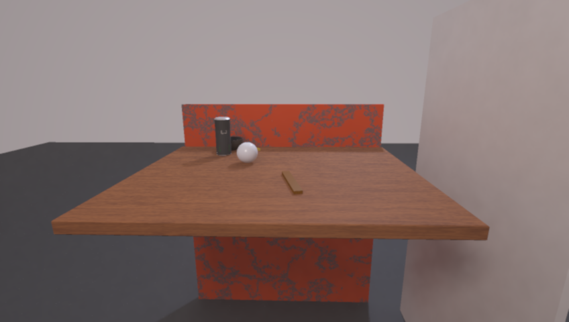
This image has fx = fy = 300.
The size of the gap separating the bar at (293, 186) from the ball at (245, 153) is 0.137 meters.
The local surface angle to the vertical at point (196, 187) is 90°.
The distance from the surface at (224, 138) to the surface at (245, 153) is 0.151 meters.
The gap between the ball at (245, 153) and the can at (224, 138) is 0.090 meters.
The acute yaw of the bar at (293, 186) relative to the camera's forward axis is 10°.
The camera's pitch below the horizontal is 15°.
